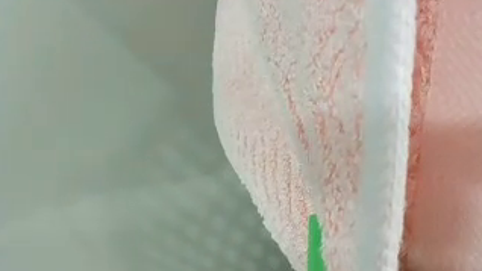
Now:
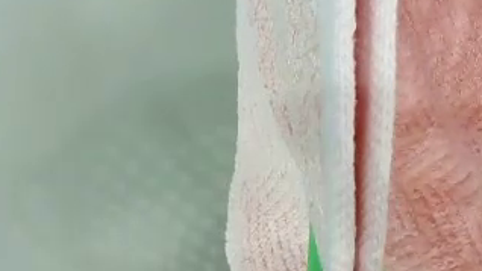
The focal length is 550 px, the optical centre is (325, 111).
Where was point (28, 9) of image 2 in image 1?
[84, 3]
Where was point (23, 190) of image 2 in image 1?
[73, 193]
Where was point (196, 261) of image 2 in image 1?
out of view
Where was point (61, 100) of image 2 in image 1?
[117, 99]
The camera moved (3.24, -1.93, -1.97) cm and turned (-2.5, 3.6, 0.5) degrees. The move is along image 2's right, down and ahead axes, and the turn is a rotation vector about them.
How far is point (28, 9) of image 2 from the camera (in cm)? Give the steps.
Same point in image 1: (84, 3)
Lens distortion: too large to triangulate
Depth by eye ≈ 45.2 cm
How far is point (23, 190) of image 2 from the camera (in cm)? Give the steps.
Same point in image 1: (73, 193)
Lens distortion: too large to triangulate
Depth by eye ≈ 47.8 cm
